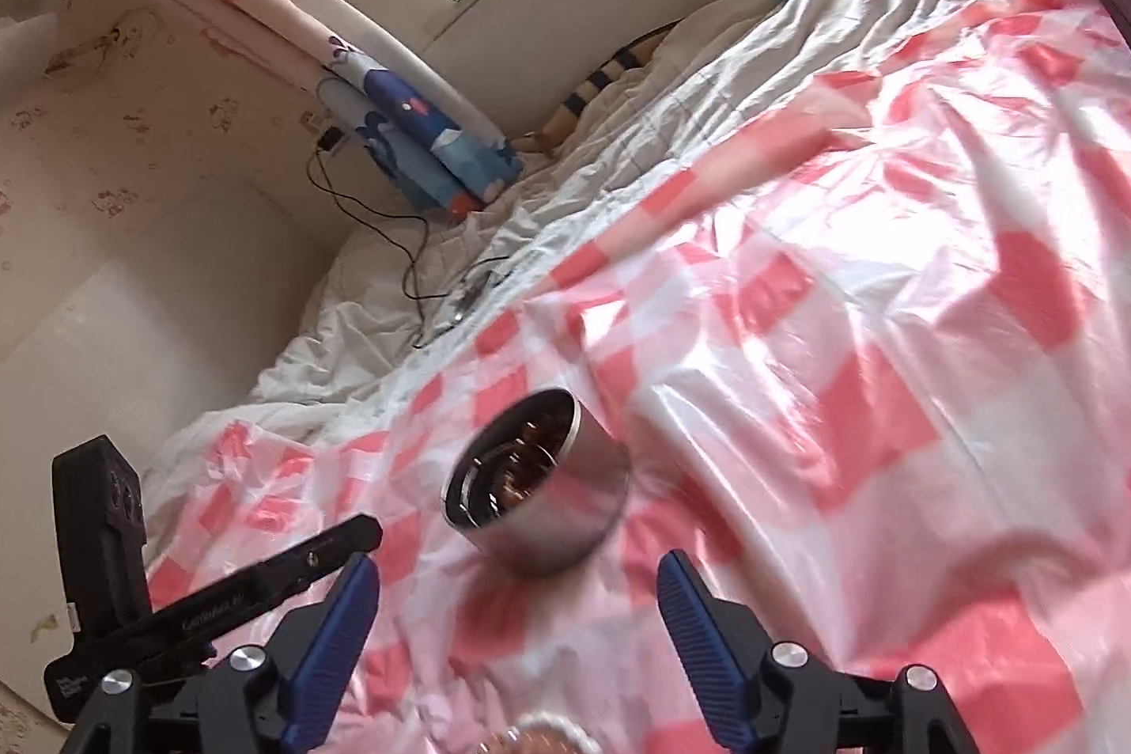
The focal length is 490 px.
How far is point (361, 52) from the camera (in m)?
0.711
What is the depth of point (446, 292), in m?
0.840
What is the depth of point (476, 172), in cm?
85.2
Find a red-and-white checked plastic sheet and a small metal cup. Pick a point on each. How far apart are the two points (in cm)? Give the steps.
Red-and-white checked plastic sheet: pixel (864, 345), depth ≈ 15.9 cm
Small metal cup: pixel (565, 509), depth ≈ 23.1 cm
Gap across the image ≈ 13.9 cm
Depth gap = 23.1 - 15.9 = 7.2 cm
Straight-line distance = √(gap across the image² + depth gap²) = √(13.9² + 7.2²) = 15.7 cm
